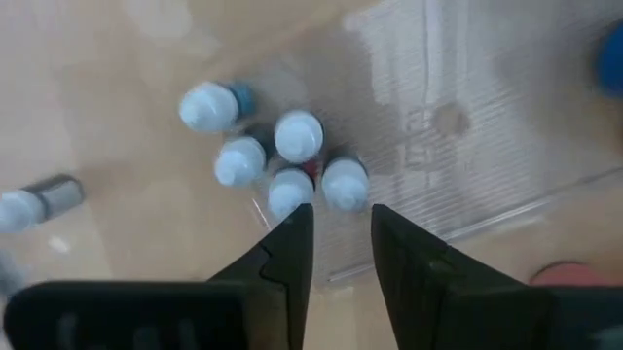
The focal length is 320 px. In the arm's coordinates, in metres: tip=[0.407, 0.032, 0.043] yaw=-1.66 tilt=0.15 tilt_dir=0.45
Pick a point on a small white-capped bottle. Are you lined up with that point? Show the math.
Small white-capped bottle: pixel (345, 183)
Going straight down, the gripper lands at: (339, 188)
Offset right in the image ≈ 0.002 m
Offset up in the image ≈ 0.014 m
Image right, in the arm's axes = (cos(yaw), sin(yaw)) = (cos(-1.66), sin(-1.66)) = (-0.089, -0.996)
Image up, in the arm's axes = (-sin(yaw), cos(yaw)) = (0.996, -0.089)
Move = offset right × image right + offset up × image up = 0.002 × (-0.089, -0.996) + 0.014 × (0.996, -0.089) = (0.014, -0.003) m
Goal = tip + move = (0.407, 0.032) + (0.014, -0.003) = (0.421, 0.029) m
Length of the move = √(0.014² + (-0.003)²) = 0.014 m
Lined up (within 0.02 m)? 0.014 < 0.02, so yes
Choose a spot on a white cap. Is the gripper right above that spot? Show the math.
White cap: pixel (299, 135)
Going straight down, the gripper lands at: (339, 188)
Offset right in the image ≈ -0.015 m
Offset up in the image ≈ 0.031 m
Image right, in the arm's axes = (cos(yaw), sin(yaw)) = (cos(-1.66), sin(-1.66)) = (-0.089, -0.996)
Image up, in the arm's axes = (-sin(yaw), cos(yaw)) = (0.996, -0.089)
Move = offset right × image right + offset up × image up = -0.015 × (-0.089, -0.996) + 0.031 × (0.996, -0.089) = (0.032, 0.012) m
Goal = tip + move = (0.407, 0.032) + (0.032, 0.012) = (0.439, 0.044) m
Length of the move = √(0.032² + 0.012²) = 0.034 m
Lined up (within 0.02 m)? 0.034 ≥ 0.02, so no
